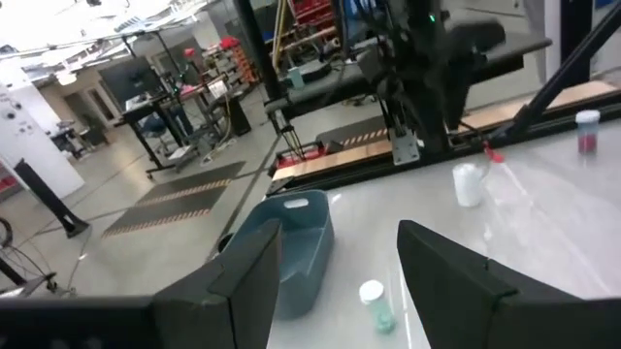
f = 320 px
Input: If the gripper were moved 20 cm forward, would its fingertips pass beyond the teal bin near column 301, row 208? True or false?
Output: False
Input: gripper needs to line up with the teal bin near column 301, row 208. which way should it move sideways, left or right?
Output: Left
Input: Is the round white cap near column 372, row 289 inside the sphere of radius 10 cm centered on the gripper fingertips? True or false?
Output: False
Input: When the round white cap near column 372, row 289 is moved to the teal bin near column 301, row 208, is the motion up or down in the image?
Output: Up
